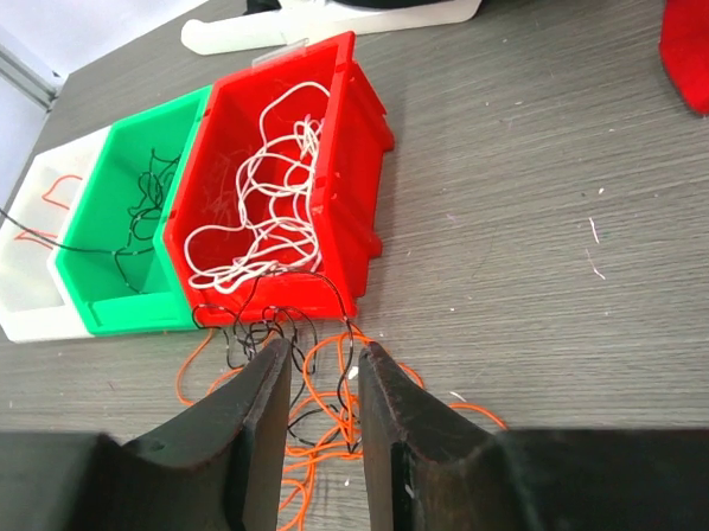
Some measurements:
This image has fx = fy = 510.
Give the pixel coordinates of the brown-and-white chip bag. no brown-and-white chip bag in view
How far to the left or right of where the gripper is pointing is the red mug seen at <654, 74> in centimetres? not visible
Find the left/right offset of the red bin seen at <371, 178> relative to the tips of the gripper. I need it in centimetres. right 3
